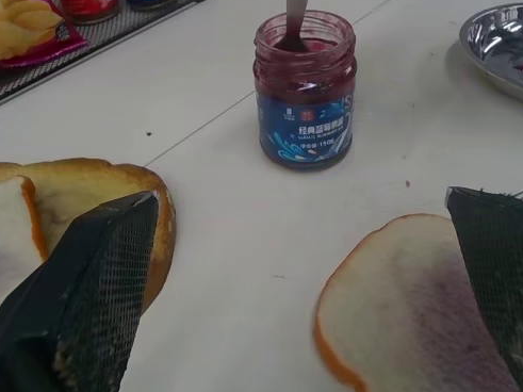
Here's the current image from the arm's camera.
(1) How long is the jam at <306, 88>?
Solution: About 3.4 in
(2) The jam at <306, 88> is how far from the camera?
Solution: About 8.7 in
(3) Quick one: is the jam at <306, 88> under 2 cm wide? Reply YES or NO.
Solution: NO
